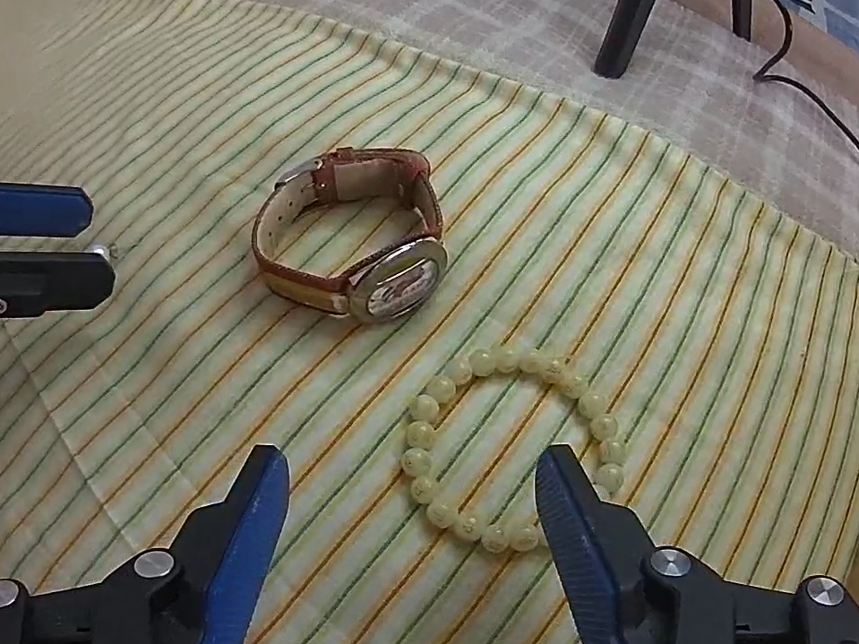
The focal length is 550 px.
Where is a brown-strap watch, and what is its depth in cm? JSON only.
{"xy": [396, 279], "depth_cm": 15.5}
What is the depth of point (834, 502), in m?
0.131
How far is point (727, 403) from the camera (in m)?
0.150
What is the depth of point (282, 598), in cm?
12.3
